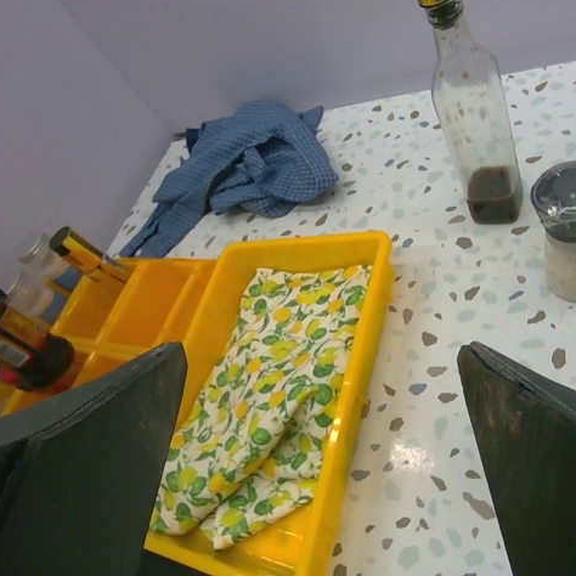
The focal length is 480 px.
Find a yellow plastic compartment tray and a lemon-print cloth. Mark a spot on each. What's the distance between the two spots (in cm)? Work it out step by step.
Yellow plastic compartment tray: pixel (148, 315), depth ≈ 69.7 cm
Lemon-print cloth: pixel (270, 393), depth ≈ 49.9 cm
Offset in the image plane ≈ 21.2 cm
Depth offset = 69.7 − 49.9 = 19.8 cm
Distance = √(offset in the image plane² + depth offset²) = √(21.2² + 19.8²) = 29.0 cm
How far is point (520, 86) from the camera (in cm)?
65.5
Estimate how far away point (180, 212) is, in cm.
84.2
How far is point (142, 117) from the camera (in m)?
1.029
